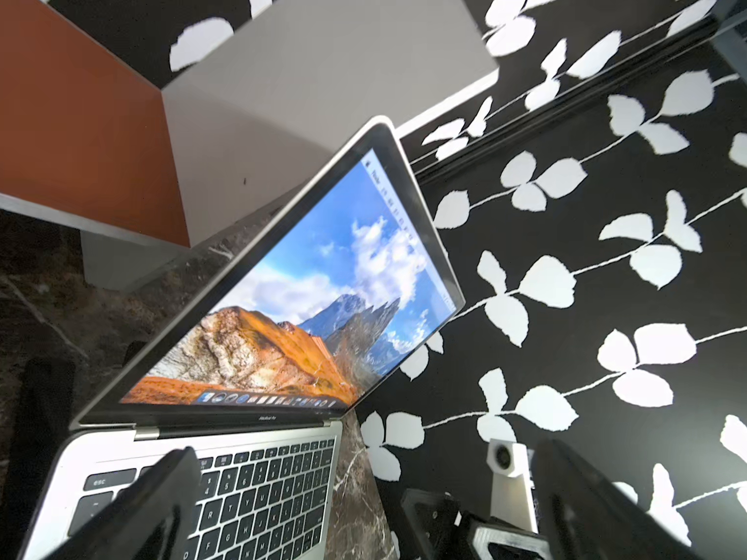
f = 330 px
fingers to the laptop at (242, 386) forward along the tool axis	109 millimetres
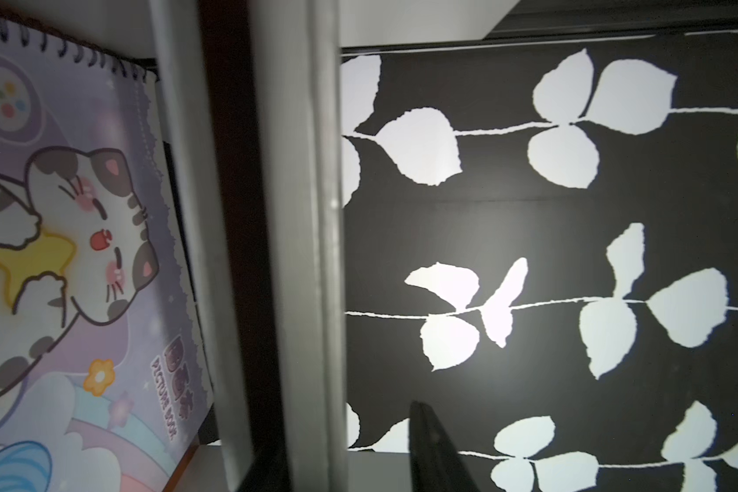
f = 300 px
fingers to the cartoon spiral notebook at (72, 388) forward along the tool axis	49 millimetres
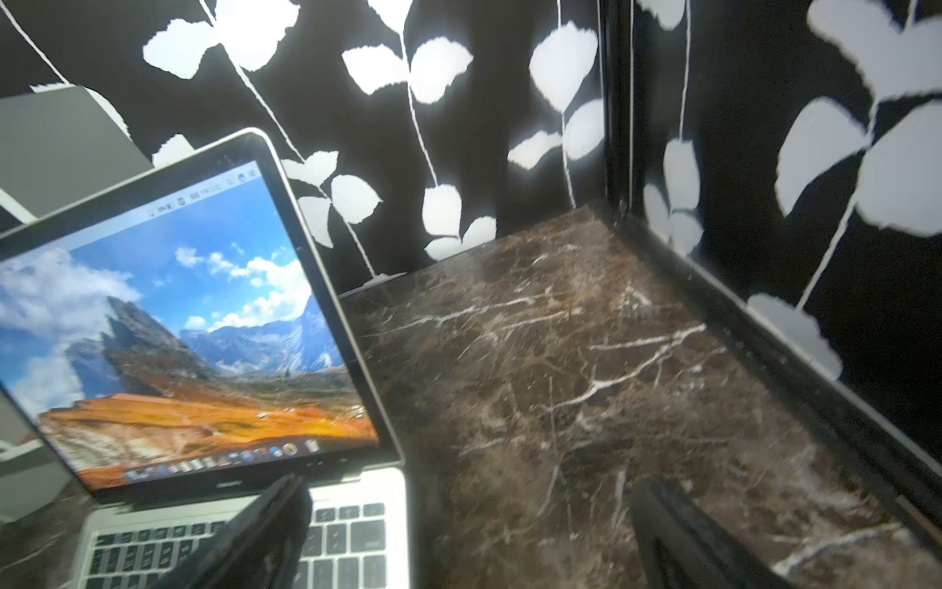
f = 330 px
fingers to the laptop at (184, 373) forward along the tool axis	118 millimetres
